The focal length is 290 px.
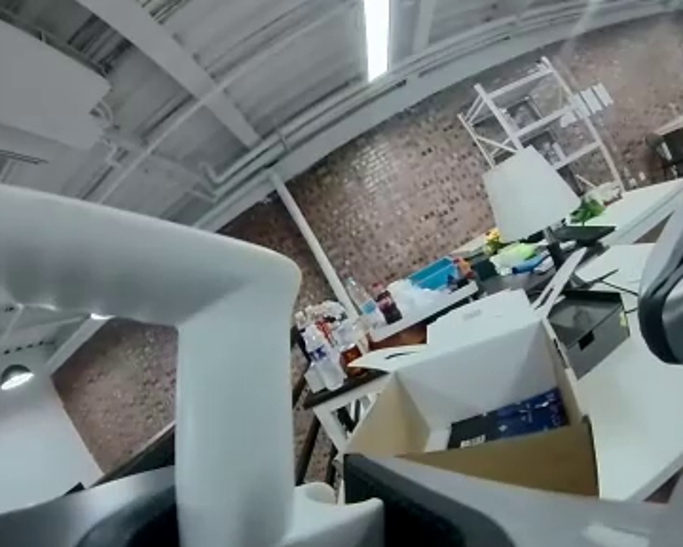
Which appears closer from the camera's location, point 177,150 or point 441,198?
point 177,150

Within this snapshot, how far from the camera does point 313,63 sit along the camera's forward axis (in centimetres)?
261.2

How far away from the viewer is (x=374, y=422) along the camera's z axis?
365 mm

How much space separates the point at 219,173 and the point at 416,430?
3427mm

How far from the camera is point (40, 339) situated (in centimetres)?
355.3

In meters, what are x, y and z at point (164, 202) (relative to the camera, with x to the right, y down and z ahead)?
(-2.153, -0.956, 3.148)

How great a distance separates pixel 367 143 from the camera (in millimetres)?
3295

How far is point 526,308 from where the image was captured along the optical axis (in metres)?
0.55

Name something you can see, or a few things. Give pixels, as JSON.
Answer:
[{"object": "dustpan", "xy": [230, 396]}]

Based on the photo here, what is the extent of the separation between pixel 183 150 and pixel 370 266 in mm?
2346

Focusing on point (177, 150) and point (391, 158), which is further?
point (391, 158)

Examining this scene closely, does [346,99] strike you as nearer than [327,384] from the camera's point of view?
No

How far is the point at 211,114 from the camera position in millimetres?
2392

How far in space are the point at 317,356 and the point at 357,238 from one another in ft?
8.00

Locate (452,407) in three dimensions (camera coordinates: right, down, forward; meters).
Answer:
(0.193, 0.217, 0.446)

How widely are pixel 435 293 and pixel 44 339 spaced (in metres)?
6.66

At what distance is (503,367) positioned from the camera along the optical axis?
16.01 inches

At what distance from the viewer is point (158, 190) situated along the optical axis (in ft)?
9.48
